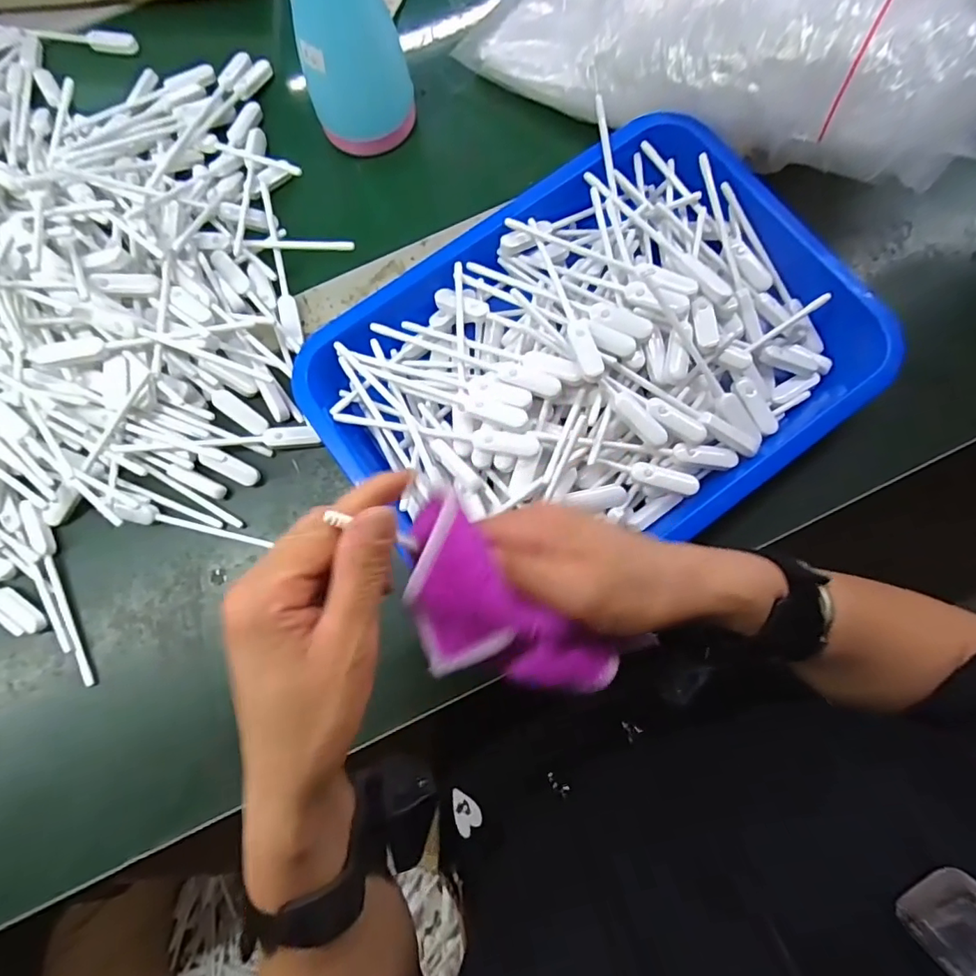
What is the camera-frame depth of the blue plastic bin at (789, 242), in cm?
37.8
